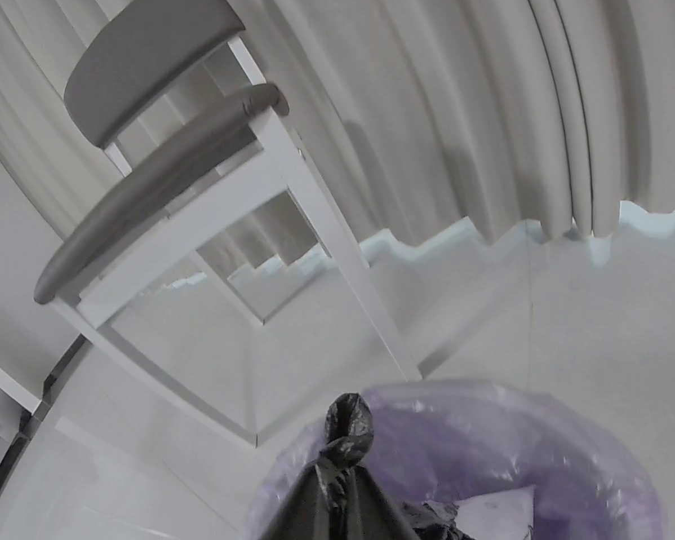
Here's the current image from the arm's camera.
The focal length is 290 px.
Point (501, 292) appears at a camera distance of 48.9 centimeters.
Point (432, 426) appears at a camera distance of 15.4 centimeters.
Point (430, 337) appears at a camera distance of 49.0 centimeters.
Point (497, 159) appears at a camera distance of 49.6 centimeters.
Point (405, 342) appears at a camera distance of 50.9 centimeters.
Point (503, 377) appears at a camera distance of 37.4 centimeters.
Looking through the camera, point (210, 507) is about 39.7 centimeters away.
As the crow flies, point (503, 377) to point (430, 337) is 14.7 centimeters.
